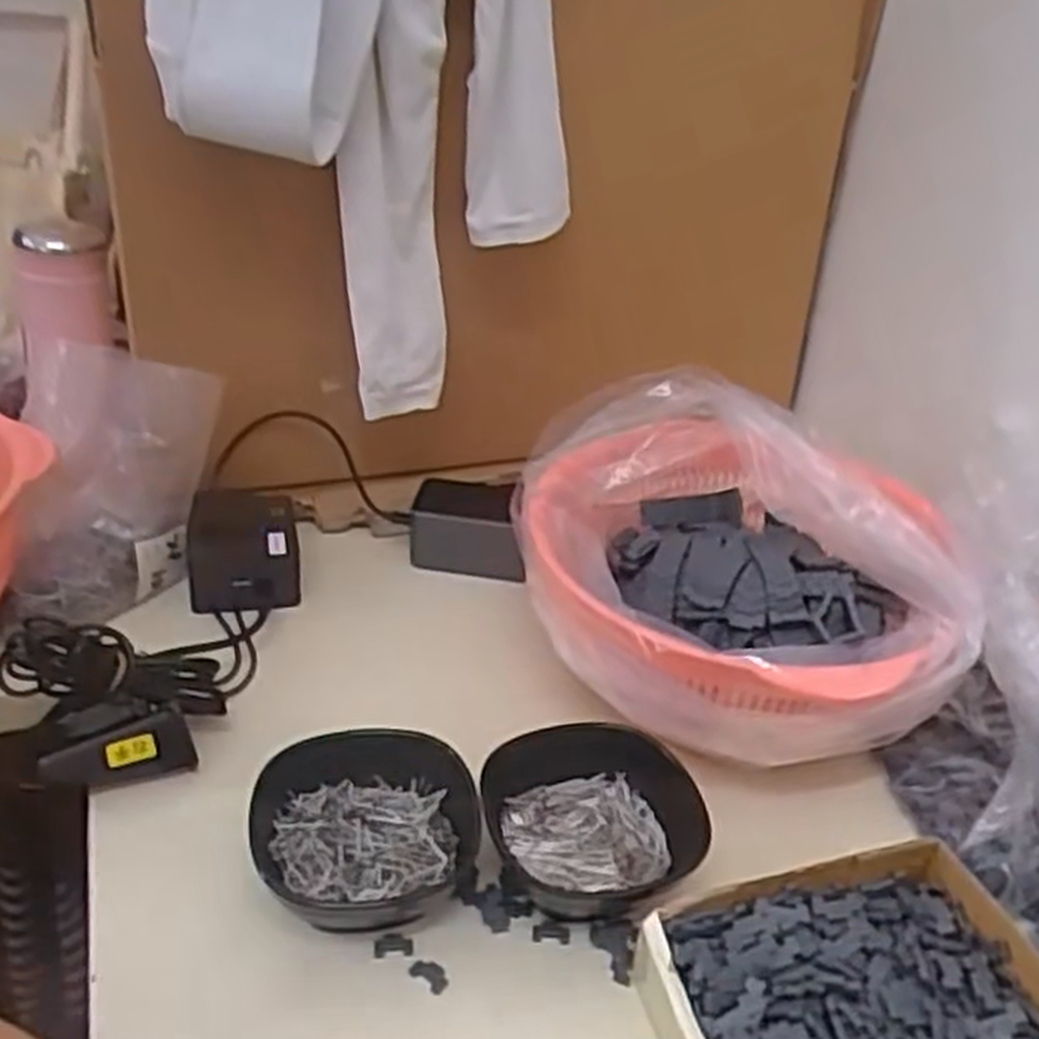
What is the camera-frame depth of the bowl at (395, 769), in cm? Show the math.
Edges: (248, 830), (482, 830)
Actual size across the line of sight ≈ 11.7 cm
Size in pixels = 482 − 248 = 234 px
Focal length ≈ 1040 px
Depth = focal length × actual size ÷ size in pixels = 1040 × 11.7 ÷ 234 = 52.0 cm
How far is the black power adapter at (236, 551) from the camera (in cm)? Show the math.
Edges: (238, 488), (238, 612)
Actual size across the line of sight ≈ 8.3 cm
Size in pixels = 612 − 488 = 124 px
Depth = focal length × actual size ÷ size in pixels = 1040 × 8.3 ÷ 124 = 69.6 cm
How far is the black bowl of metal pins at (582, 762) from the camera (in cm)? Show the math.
Edges: (485, 821), (710, 821)
Actual size across the line of sight ≈ 11.5 cm
Size in pixels = 710 − 485 = 225 px
Depth = focal length × actual size ÷ size in pixels = 1040 × 11.5 ÷ 225 = 53.2 cm
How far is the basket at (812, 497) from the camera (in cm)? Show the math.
Edges: (537, 444), (948, 699)
Actual size across the line of sight ≈ 28.7 cm
Size in pixels = √((948 − 537)² + (699 − 444)²) = 484 px
Depth = focal length × actual size ÷ size in pixels = 1040 × 28.7 ÷ 484 = 61.7 cm
